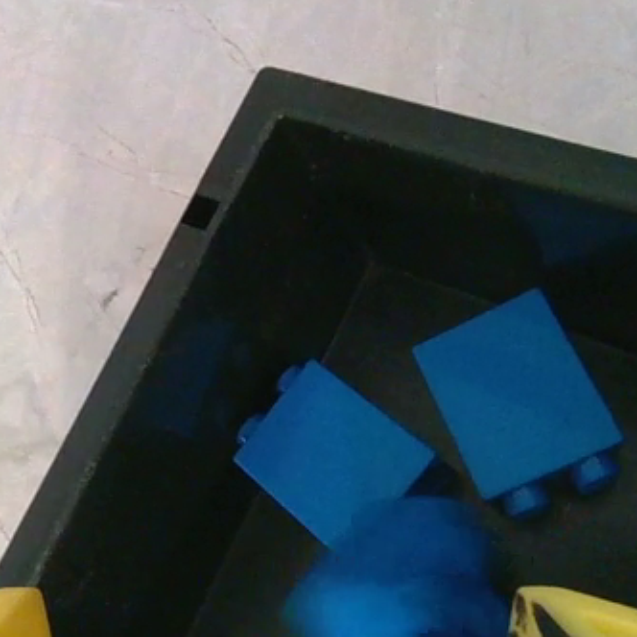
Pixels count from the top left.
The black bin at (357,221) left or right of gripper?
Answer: right
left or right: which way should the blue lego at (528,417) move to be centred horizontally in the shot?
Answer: left
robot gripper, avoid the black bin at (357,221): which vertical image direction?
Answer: down
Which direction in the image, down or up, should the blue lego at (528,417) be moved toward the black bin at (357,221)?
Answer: up
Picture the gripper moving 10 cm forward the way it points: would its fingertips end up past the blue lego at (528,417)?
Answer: yep
